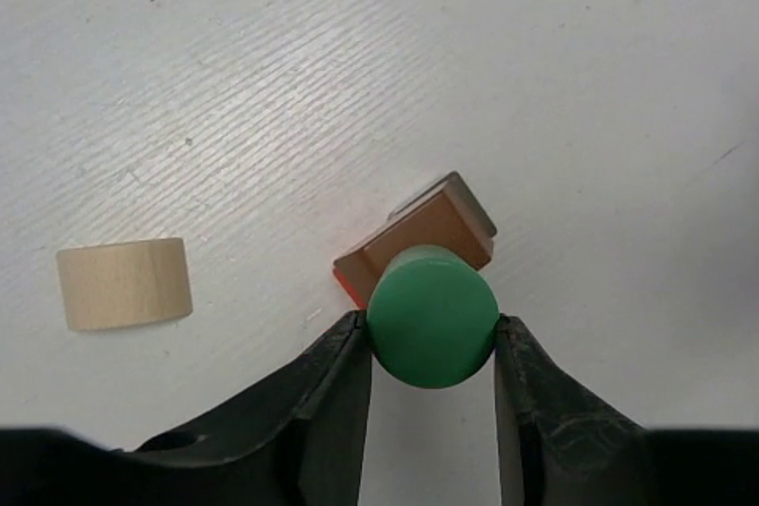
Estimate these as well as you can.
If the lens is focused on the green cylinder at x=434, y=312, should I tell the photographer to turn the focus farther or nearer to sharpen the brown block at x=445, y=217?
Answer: Farther
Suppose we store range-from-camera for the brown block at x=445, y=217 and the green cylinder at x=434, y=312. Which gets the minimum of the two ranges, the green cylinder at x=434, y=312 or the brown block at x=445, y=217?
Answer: The green cylinder
